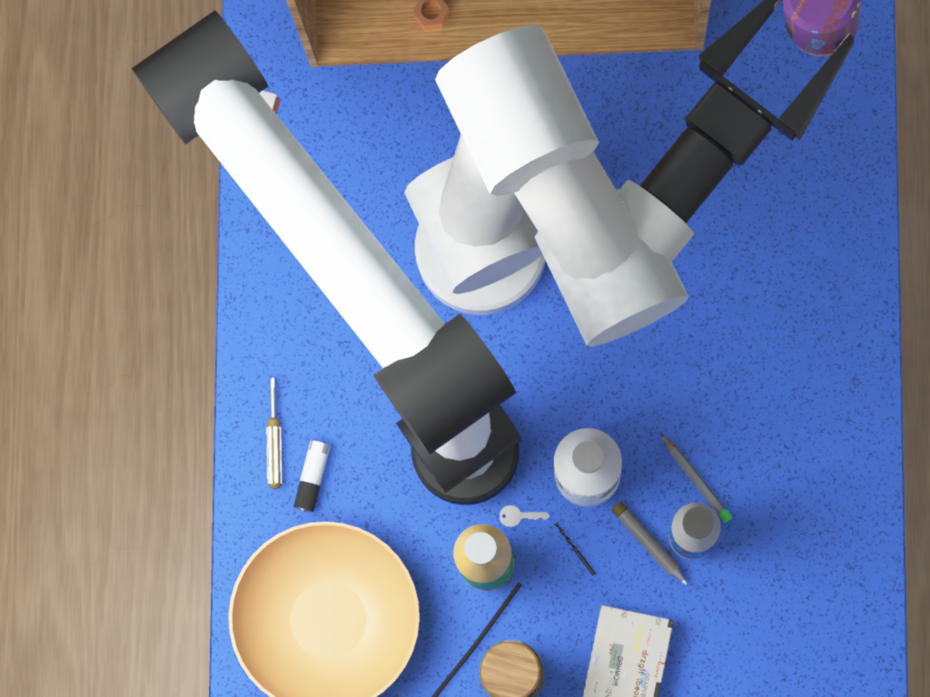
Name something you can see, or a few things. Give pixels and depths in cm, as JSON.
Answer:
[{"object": "nut", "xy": [430, 22], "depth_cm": 290.7}, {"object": "jar", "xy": [511, 670], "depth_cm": 270.5}]

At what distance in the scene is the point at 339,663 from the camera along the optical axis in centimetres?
282.7

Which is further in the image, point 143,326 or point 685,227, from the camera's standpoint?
point 143,326

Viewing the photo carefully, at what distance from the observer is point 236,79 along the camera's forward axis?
2448 millimetres

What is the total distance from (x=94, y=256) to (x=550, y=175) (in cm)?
127.3

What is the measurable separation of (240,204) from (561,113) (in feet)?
2.119

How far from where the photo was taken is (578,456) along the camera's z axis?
2705 millimetres

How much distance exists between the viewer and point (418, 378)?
232.5 cm

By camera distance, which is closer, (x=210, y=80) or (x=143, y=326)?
(x=210, y=80)

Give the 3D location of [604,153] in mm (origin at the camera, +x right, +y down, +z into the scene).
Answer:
(143, -200, 2903)

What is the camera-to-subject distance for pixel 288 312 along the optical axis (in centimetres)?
289.0

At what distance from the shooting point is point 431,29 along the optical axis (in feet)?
9.591

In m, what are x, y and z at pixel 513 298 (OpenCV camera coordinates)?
(0.049, -0.051, 2.849)

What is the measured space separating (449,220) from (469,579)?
0.353m

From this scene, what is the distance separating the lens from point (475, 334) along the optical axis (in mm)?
2330

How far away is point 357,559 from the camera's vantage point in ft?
9.291

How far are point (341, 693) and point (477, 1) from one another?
0.727 metres

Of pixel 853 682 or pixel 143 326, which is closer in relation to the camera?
pixel 853 682
